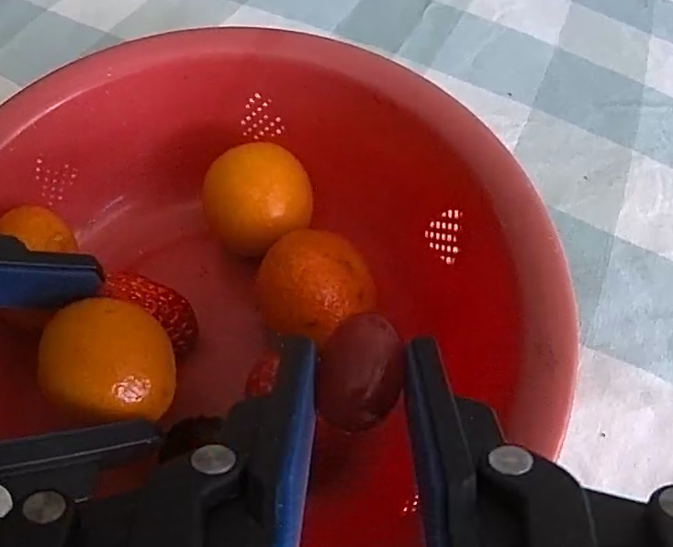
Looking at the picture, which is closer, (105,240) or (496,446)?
(496,446)

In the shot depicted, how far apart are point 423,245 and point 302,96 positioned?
2.57 inches

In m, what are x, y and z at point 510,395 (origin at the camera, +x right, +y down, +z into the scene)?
(0.041, 0.030, 0.128)

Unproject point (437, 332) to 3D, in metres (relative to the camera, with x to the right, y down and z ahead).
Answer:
(0.031, 0.019, 0.173)

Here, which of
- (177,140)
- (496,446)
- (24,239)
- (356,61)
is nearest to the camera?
(496,446)

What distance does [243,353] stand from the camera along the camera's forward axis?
0.183 metres

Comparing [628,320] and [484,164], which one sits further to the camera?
[628,320]

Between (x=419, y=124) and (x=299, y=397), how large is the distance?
10.1 cm

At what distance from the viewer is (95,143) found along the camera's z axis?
18.4 cm

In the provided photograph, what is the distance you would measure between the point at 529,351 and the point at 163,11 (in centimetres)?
25.4

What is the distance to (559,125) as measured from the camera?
0.239 meters

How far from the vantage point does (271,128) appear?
0.646 feet

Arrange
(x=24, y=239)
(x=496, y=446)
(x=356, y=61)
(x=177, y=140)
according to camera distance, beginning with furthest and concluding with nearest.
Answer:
(x=177, y=140)
(x=356, y=61)
(x=24, y=239)
(x=496, y=446)

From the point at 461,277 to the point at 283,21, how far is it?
0.178 meters

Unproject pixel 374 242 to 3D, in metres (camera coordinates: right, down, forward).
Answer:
(0.013, -0.010, 0.193)

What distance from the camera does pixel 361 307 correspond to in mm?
167

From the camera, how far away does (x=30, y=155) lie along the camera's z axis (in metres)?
0.168

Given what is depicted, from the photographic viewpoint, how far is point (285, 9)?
0.274 metres

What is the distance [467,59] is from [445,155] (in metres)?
0.121

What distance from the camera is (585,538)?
0.063 metres

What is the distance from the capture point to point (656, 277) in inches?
7.91

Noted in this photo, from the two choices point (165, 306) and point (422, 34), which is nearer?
point (165, 306)

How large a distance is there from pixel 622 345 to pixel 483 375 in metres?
0.080
